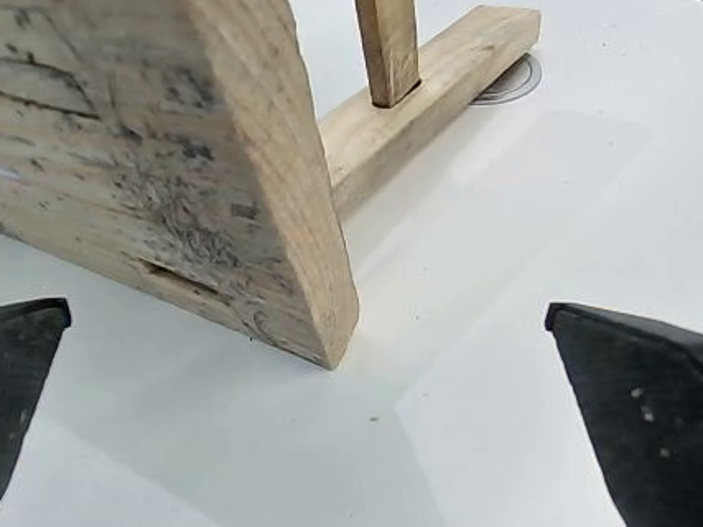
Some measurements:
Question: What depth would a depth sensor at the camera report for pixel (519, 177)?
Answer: Approximately 8.9 inches.

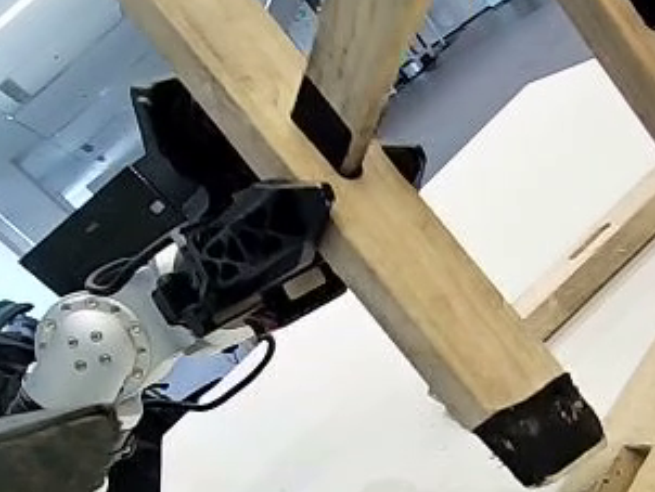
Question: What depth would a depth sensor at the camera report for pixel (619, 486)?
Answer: Approximately 8.0 inches.

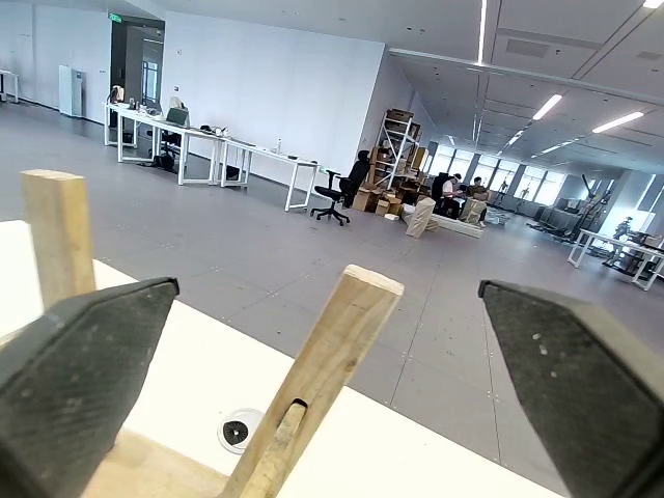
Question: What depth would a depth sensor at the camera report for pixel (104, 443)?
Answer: Approximately 2.5 inches.

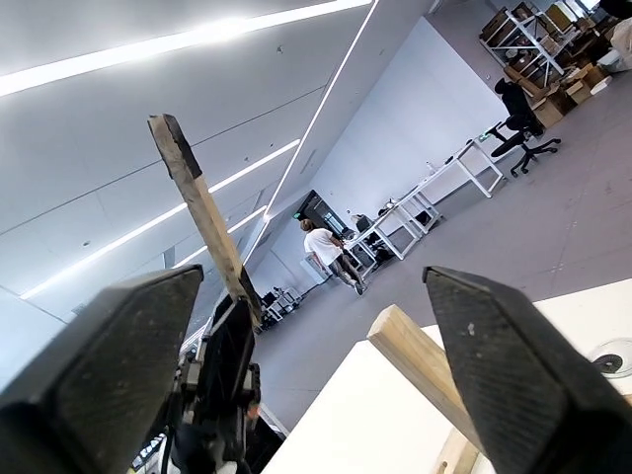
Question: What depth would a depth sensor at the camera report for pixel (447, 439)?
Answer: Approximately 14.6 inches.

